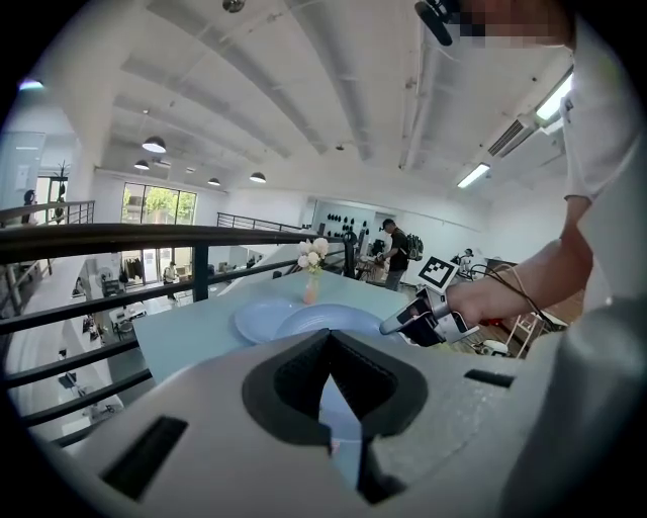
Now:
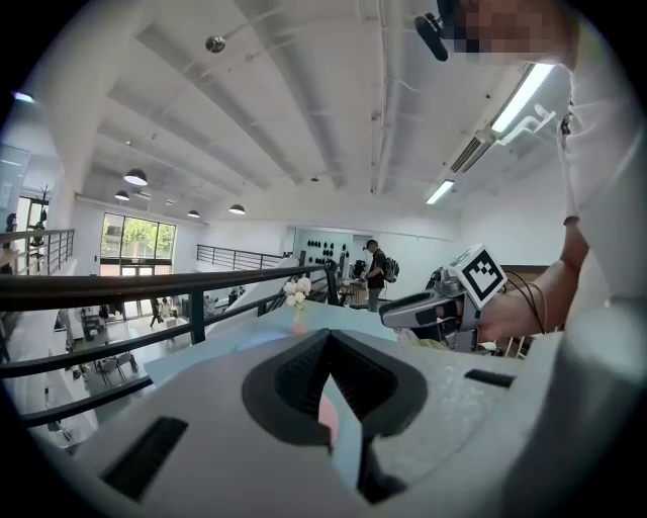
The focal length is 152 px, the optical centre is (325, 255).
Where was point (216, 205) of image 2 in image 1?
[237, 173]
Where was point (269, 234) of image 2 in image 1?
[289, 204]
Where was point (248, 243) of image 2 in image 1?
[267, 212]
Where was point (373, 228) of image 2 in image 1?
[398, 206]
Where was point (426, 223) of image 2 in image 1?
[454, 208]
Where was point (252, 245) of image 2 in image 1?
[271, 214]
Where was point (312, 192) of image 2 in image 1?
[337, 162]
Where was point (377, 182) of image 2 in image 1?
[407, 157]
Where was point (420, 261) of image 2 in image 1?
[443, 246]
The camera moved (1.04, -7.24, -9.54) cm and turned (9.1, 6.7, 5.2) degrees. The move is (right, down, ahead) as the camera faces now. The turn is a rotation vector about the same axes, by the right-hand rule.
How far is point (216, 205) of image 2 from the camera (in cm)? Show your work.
Same point in image 1: (237, 173)
Lens distortion: too large to triangulate
Depth by eye: about 566.2 cm
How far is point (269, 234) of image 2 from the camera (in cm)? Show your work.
Same point in image 1: (289, 204)
Lens distortion: small
Corrected for the turn = (289, 204) rotated by (-9.1, -6.7, -5.2) degrees = (268, 233)
Shift in x = 268 - 269 = -1 px, too small to triangulate
Depth by eye: about 542.4 cm
